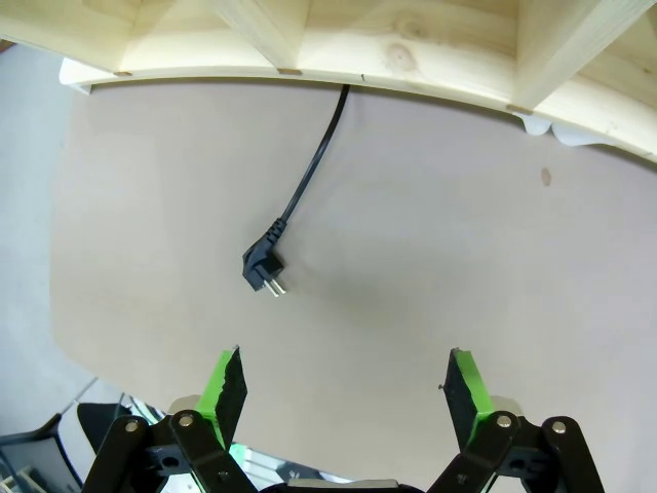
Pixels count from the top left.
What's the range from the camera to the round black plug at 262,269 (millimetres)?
Looks like 331 mm.
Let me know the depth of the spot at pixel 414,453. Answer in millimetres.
About 350 mm from the camera.
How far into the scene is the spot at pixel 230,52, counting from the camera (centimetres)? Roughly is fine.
It's roughly 28 cm from the lens.
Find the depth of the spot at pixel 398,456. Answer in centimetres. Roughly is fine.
Depth: 35 cm.
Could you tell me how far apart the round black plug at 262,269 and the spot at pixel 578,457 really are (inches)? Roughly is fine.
I'd say 12 in.
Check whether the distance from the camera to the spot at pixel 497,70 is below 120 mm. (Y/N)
N
